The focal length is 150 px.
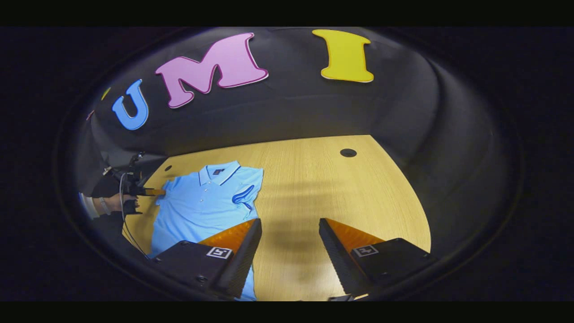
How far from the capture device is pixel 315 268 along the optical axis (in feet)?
0.703

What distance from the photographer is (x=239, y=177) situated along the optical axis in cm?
45.3

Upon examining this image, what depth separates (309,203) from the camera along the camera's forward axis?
347 mm

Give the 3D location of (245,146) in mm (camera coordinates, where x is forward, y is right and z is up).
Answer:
(615, -187, 92)

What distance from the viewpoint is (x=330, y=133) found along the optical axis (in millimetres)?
564

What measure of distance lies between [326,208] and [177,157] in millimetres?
856

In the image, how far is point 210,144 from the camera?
612 millimetres

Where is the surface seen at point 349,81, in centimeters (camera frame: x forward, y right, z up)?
(35.9, 19.8, 30.4)

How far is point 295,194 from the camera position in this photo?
1.236 feet

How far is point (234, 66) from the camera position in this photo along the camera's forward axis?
1.025ft

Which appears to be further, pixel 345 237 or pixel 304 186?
pixel 304 186

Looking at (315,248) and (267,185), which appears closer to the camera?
(315,248)

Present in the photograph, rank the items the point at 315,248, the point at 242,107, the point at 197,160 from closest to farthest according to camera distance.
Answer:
1. the point at 315,248
2. the point at 242,107
3. the point at 197,160

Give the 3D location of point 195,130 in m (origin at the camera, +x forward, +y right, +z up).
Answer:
(0.525, -0.411, 0.175)

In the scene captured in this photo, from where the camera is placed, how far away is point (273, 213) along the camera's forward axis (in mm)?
341

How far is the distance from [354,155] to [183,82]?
0.678 metres

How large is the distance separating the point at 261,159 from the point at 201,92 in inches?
14.33

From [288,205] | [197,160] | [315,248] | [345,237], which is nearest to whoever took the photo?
[345,237]

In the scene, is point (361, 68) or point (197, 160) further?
point (197, 160)

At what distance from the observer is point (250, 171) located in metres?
0.469

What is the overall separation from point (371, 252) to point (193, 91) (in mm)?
603

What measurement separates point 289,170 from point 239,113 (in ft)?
0.982

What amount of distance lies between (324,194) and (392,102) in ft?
1.560
